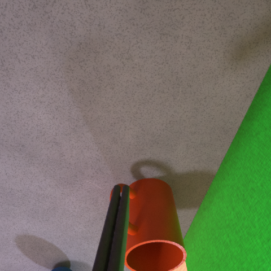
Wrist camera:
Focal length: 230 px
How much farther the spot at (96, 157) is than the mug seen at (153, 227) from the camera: 0.038 m.
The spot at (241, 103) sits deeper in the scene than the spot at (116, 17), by 0.047 m.
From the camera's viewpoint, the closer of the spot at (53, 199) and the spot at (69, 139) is the spot at (69, 139).
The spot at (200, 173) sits 0.285 m from the camera.
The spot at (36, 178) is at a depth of 0.280 m.
